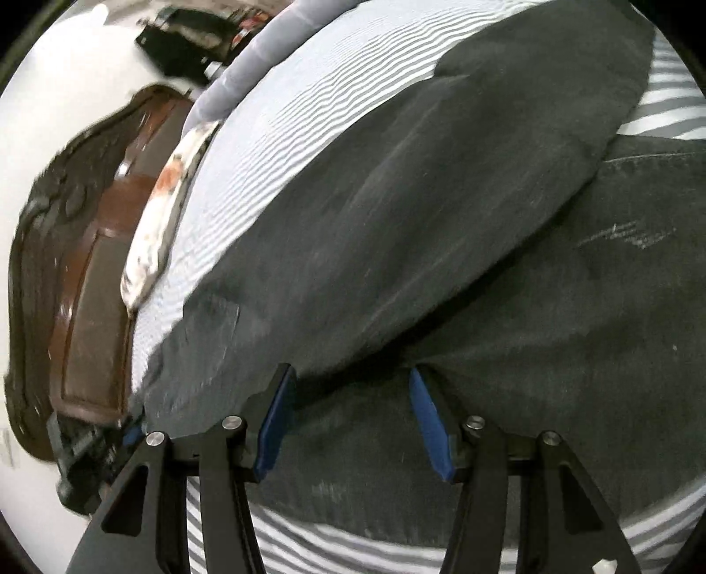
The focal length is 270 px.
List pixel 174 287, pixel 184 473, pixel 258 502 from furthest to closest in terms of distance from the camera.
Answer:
pixel 174 287 > pixel 258 502 > pixel 184 473

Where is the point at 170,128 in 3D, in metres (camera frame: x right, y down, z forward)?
(-0.991, -0.930, 1.024)

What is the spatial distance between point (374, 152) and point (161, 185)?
737 millimetres

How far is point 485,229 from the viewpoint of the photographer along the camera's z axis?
10.1 cm

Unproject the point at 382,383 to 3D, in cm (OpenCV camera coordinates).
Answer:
(1.6, 4.2, 12.9)

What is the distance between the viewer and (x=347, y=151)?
16.5 centimetres

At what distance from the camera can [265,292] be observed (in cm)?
18.2

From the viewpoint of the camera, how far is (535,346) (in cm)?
8.9

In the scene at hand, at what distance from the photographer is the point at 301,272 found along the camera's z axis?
0.521ft

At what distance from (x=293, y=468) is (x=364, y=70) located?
37.2cm

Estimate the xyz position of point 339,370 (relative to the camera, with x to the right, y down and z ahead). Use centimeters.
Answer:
(-0.5, 3.7, 13.4)

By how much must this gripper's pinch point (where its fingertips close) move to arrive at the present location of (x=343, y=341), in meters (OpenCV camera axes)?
(-0.004, -0.015, 0.002)

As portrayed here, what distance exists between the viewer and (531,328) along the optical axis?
0.09 metres

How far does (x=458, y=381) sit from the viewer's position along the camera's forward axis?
0.346ft

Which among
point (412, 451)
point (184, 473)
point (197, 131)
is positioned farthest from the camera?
point (197, 131)

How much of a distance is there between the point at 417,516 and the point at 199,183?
0.75 m

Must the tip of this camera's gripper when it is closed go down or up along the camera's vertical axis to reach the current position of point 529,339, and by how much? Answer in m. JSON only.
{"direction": "up", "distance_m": 0.020}

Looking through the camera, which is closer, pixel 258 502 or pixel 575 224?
pixel 575 224

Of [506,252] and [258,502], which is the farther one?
[258,502]

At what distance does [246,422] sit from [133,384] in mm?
899

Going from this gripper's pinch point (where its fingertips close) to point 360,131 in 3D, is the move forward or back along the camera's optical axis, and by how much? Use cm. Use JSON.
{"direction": "forward", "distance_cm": 3.2}

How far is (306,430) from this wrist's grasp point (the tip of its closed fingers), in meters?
0.05

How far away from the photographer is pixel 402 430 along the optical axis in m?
0.12

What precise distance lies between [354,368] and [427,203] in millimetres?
88

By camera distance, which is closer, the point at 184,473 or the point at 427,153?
the point at 184,473

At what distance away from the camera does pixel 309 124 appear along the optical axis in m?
0.25

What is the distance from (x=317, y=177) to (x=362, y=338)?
4.59 inches
